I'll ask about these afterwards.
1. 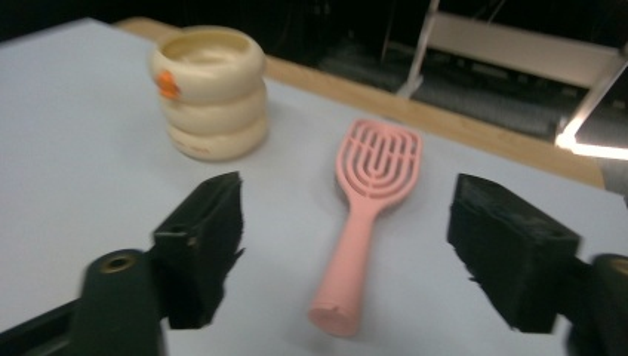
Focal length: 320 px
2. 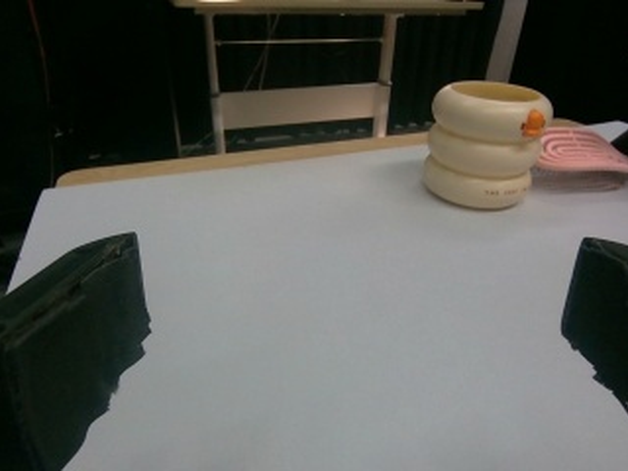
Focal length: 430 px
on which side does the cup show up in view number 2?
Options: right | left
right
